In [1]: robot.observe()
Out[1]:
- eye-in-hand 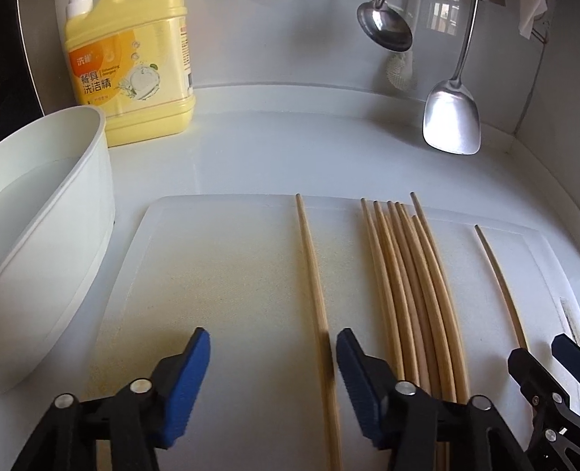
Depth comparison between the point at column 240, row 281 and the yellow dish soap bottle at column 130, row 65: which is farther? yellow dish soap bottle at column 130, row 65
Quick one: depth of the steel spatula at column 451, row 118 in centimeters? 27.6
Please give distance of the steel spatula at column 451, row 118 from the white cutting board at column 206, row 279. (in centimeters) 33.1
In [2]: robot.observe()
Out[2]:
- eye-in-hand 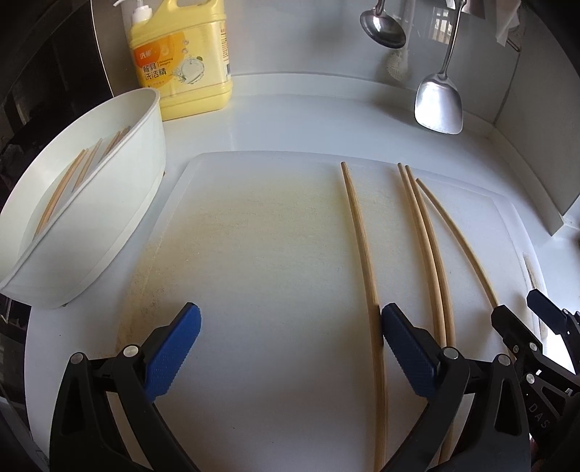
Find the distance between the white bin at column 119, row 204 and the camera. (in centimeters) 12.2
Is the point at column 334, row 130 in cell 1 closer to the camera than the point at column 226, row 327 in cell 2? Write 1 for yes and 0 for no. 0
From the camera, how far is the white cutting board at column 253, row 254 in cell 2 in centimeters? 13.7
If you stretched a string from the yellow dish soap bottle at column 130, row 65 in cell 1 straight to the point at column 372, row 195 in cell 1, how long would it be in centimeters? 27.2
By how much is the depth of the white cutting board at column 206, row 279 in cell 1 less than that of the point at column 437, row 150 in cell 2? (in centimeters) 8.8
